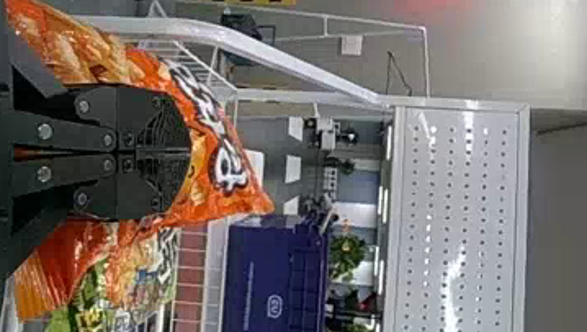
Comparing the spot at (556, 216) with the spot at (303, 301), the nearer to the camera is the spot at (303, 301).
When the spot at (306, 270) and the spot at (350, 35) are compared by distance to the camera, the closer is the spot at (306, 270).
The spot at (282, 242) sits 1.16 metres from the camera.
The spot at (358, 13) sits 2.16 metres from the camera.
